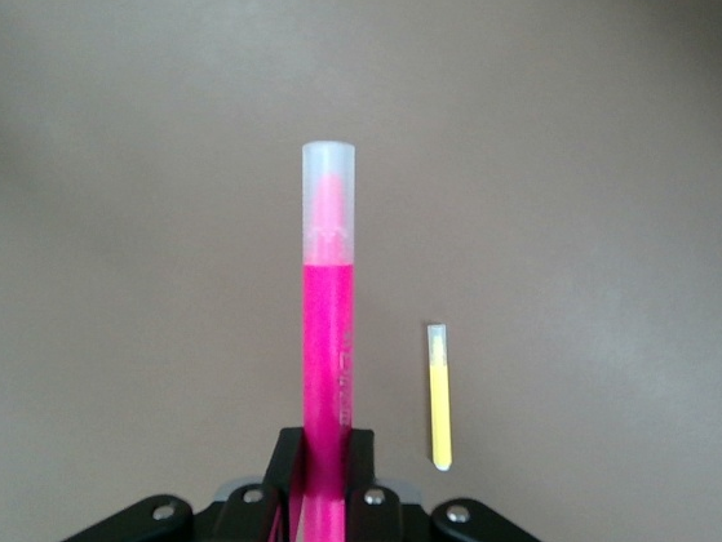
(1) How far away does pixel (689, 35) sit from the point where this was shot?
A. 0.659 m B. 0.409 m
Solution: B
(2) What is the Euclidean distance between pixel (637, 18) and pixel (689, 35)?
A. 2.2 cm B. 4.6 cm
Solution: B
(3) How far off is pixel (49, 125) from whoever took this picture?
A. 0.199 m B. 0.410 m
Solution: B
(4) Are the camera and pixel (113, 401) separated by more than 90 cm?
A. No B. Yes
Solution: A
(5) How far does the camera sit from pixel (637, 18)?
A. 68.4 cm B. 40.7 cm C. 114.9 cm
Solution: B
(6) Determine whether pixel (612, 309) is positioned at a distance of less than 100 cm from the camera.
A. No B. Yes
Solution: B
